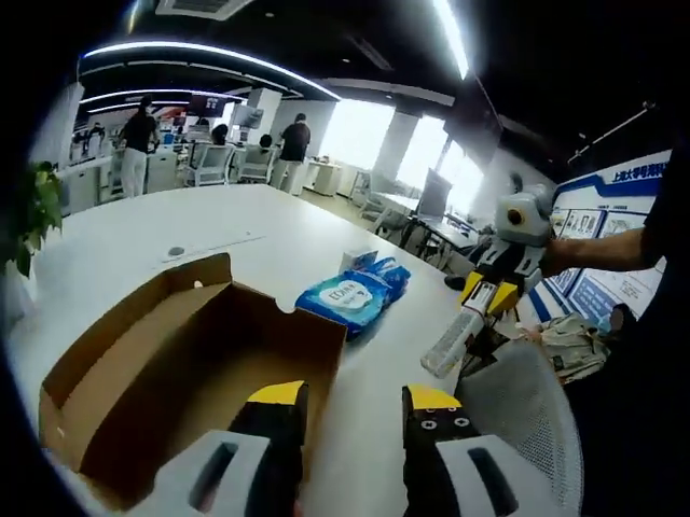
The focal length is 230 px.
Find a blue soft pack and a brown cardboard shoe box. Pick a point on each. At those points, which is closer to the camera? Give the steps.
Blue soft pack: pixel (350, 298), depth ~ 38.8 cm
Brown cardboard shoe box: pixel (180, 366), depth ~ 17.5 cm
Comparison: 17.5 < 38.8
Closer to the camera: brown cardboard shoe box
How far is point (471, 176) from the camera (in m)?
3.309
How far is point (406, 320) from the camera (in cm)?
46.3
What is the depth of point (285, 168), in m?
2.892
